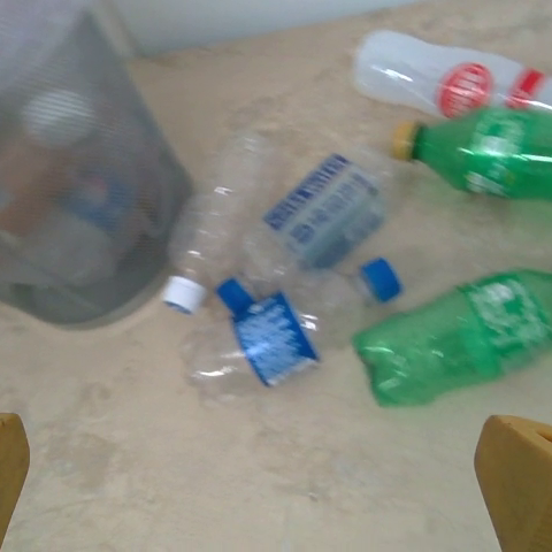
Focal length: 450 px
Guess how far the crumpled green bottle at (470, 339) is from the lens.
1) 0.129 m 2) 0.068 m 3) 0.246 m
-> 3) 0.246 m
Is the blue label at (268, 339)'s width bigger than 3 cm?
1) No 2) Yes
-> 2) Yes
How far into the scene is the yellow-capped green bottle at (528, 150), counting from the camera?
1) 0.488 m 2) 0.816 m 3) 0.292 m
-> 3) 0.292 m
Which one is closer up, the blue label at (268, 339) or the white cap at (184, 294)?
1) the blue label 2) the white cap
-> 1) the blue label
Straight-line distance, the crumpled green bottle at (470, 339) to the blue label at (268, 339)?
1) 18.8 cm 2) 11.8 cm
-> 2) 11.8 cm
